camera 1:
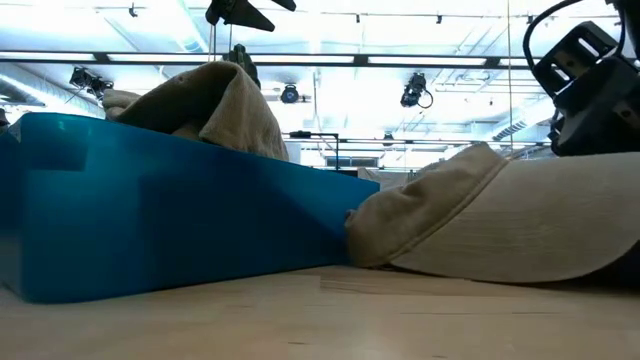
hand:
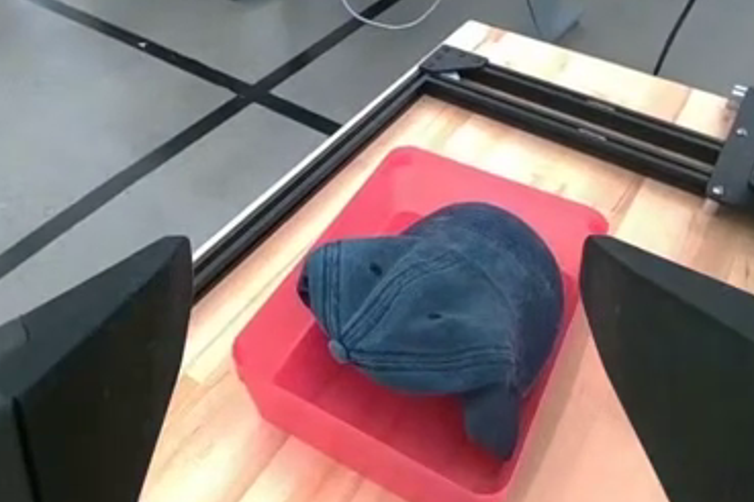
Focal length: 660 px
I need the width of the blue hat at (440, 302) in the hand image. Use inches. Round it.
6 in
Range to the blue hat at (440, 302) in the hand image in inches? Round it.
17 in
